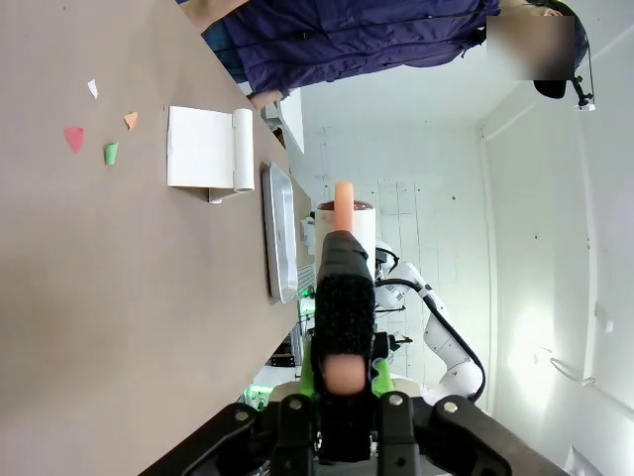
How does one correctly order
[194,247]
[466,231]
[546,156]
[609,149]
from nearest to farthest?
1. [194,247]
2. [609,149]
3. [546,156]
4. [466,231]

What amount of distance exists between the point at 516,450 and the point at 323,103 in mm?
3841

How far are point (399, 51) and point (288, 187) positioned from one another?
56.9 centimetres

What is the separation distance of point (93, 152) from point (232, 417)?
0.885ft

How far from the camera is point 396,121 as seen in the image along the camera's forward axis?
152.20 inches

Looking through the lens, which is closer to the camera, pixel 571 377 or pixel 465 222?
pixel 571 377

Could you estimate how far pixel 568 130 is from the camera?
82.77 inches

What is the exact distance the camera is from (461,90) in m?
3.08

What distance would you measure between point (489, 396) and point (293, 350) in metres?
2.75

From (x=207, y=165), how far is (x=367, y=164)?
147.75 inches

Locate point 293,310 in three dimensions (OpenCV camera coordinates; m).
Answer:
(-0.075, 0.223, 1.182)

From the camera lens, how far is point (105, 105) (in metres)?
0.27

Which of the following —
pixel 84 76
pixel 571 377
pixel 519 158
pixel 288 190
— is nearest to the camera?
pixel 84 76

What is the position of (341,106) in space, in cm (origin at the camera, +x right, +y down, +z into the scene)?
(26.5, -145.4, 362.9)

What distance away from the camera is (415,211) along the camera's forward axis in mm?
3904

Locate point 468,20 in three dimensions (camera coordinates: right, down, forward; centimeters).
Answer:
(32.5, -47.9, 61.9)

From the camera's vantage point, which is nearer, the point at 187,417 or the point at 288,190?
the point at 187,417

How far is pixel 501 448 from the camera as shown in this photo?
0.07 meters

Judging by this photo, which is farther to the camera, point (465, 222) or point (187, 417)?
point (465, 222)

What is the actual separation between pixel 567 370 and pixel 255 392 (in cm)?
248.0

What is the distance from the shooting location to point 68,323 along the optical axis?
0.22 metres

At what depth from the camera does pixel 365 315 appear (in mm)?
105

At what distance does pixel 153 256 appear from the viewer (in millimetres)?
357
